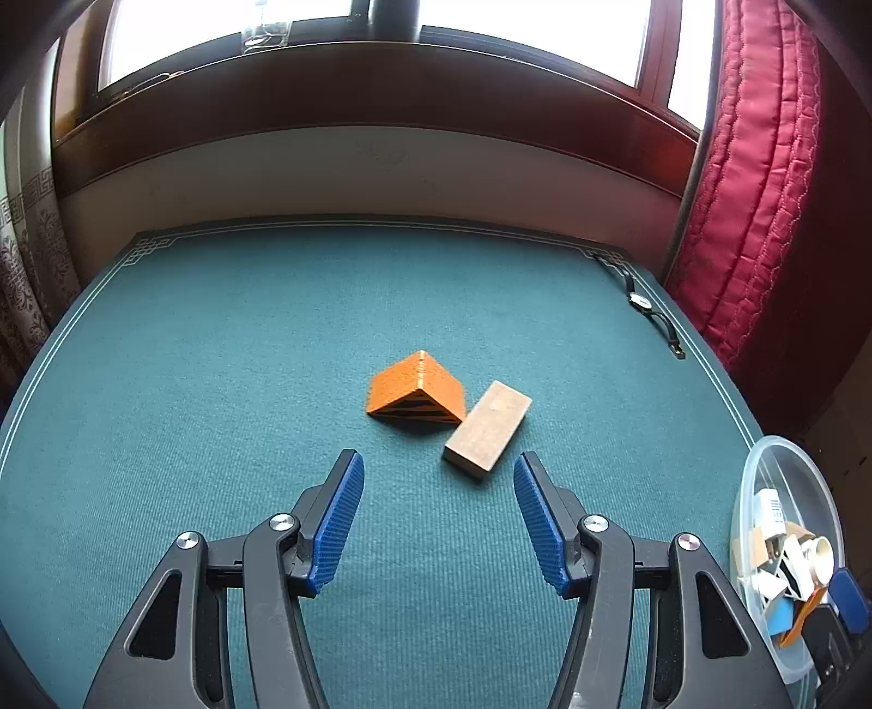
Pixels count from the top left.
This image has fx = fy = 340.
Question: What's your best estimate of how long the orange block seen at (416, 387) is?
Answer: Roughly 2.2 inches.

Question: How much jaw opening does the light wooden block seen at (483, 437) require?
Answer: That'd be about 1.1 inches.

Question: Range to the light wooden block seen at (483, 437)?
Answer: Its depth is about 6.9 inches.

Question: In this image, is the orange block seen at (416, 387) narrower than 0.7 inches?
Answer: nope

